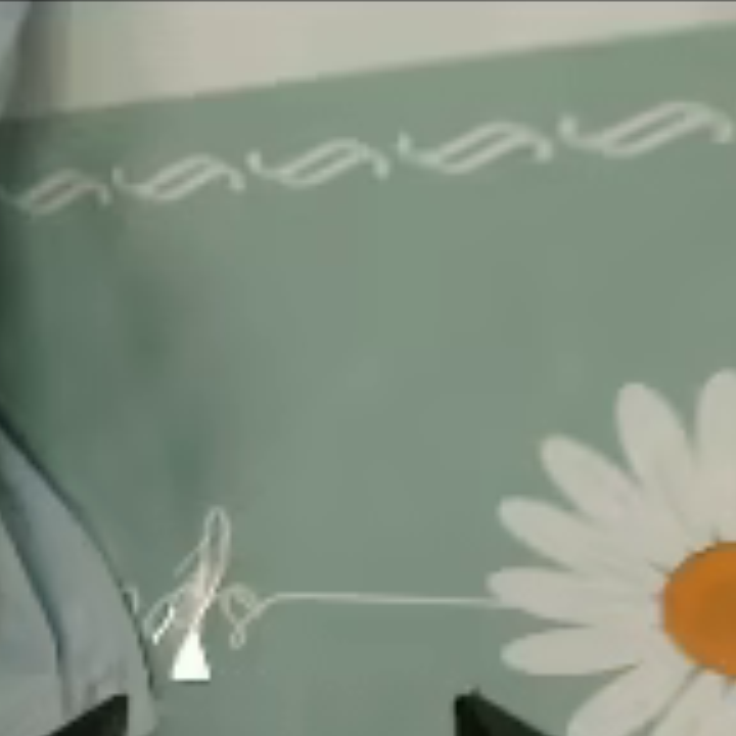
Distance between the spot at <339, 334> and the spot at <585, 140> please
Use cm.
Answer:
7.1 cm
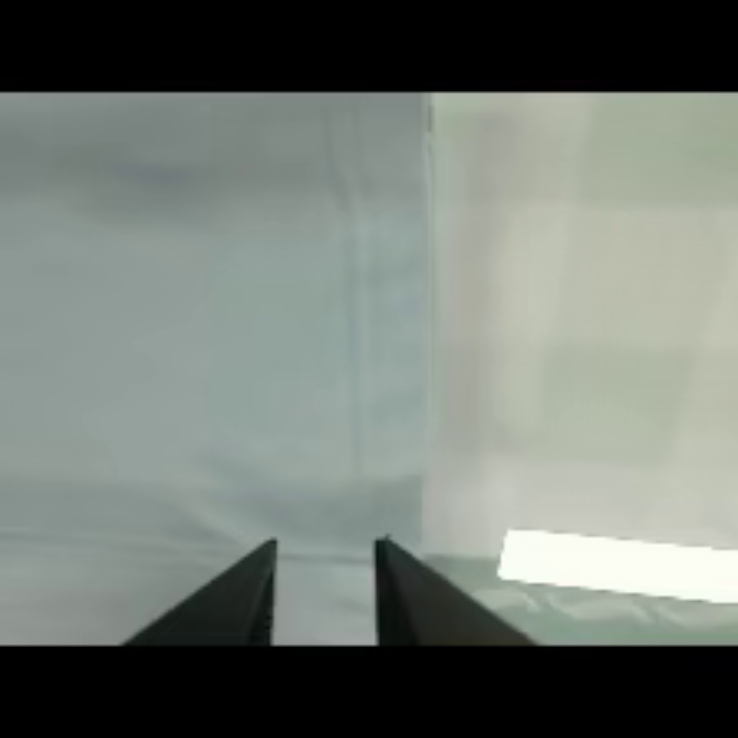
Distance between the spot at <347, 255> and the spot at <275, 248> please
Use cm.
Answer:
2.0 cm
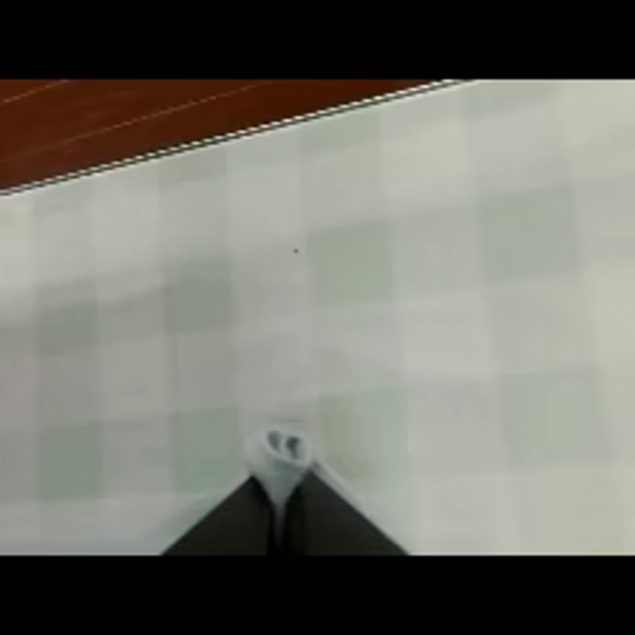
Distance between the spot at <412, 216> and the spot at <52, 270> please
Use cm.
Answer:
19.5 cm
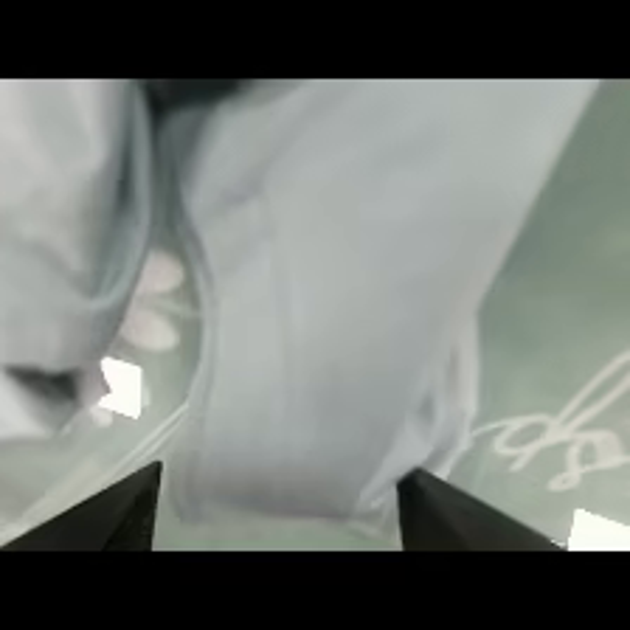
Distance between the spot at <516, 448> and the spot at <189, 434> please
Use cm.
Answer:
10.2 cm
